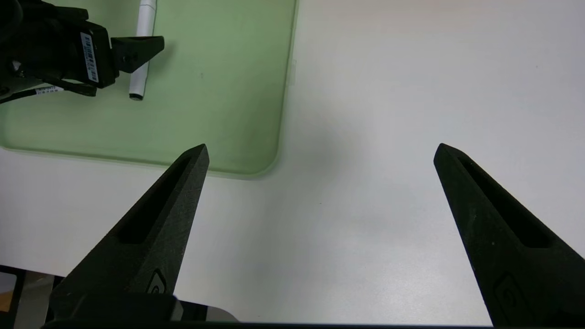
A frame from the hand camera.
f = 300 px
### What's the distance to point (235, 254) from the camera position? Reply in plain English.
Along the camera's viewing axis, point (235, 254) is 321 millimeters out.

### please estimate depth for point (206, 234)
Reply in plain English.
From where the picture was taken, point (206, 234) is about 329 millimeters away.

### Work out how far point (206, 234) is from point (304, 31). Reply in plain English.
Point (304, 31) lies at a distance from point (206, 234) of about 256 millimeters.

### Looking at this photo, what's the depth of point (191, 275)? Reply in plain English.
Looking through the camera, point (191, 275) is about 326 millimeters away.

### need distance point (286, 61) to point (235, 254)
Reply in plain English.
The distance separating point (286, 61) and point (235, 254) is roughly 224 millimeters.

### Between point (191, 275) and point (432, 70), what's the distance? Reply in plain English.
Measured point to point, point (191, 275) and point (432, 70) are 343 millimeters apart.

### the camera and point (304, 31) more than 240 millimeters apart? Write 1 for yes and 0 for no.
1

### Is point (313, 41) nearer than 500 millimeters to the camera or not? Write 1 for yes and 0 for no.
1

